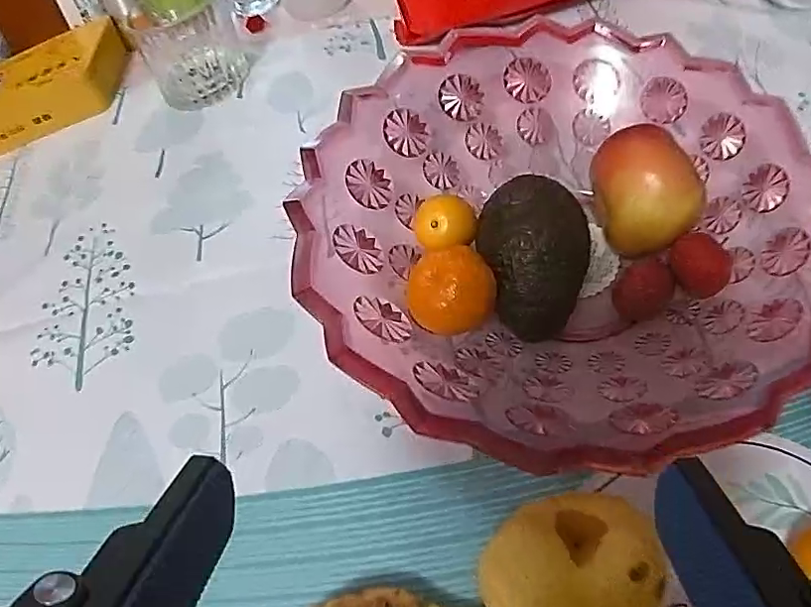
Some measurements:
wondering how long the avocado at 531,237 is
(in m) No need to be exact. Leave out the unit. 0.08
